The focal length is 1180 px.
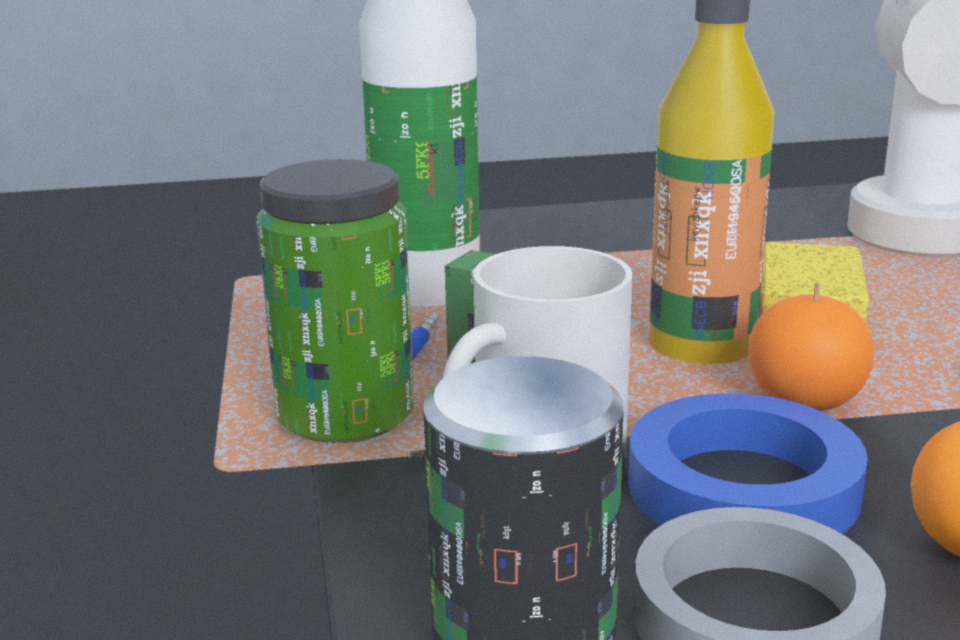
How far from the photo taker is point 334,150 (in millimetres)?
4127

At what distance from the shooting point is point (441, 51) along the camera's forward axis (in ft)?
2.45

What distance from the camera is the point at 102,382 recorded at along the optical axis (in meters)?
2.60

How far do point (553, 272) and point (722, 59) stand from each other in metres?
0.16

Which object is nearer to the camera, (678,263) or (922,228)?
(678,263)

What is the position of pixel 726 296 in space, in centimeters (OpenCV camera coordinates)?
(14.6, -1.4, 70.0)

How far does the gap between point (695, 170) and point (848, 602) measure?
0.28 metres

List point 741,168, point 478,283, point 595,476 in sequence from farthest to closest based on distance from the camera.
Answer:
point 741,168, point 478,283, point 595,476

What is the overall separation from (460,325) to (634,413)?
11.5 cm

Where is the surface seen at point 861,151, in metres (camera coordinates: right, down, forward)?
(1.382, -0.610, 4.288)

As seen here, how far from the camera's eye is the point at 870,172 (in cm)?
403.4

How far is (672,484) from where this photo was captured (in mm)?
542

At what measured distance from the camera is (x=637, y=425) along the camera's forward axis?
595 mm

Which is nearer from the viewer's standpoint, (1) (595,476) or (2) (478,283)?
(1) (595,476)

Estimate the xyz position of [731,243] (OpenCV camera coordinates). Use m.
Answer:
(0.146, -0.044, 0.688)

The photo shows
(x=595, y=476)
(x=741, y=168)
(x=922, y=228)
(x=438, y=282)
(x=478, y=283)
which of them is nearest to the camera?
(x=595, y=476)

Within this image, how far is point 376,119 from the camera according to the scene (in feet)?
2.53

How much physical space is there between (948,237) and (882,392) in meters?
0.25

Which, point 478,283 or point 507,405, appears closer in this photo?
point 507,405

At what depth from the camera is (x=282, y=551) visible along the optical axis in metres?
1.98

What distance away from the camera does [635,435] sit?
586mm

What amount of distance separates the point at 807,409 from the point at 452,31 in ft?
1.06

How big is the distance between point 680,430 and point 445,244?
254 millimetres
